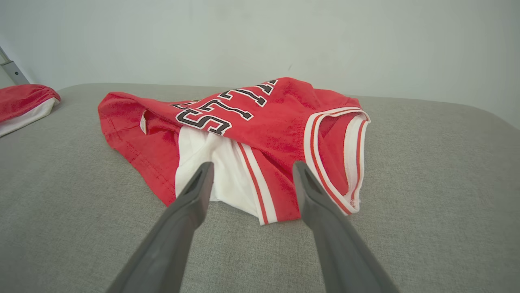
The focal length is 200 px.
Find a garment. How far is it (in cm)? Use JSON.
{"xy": [275, 123], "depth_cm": 21.6}
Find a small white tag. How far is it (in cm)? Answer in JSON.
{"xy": [143, 120], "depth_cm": 28.1}
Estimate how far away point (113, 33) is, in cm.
58.1
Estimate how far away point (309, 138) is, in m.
0.216
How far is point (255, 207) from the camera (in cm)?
18.6
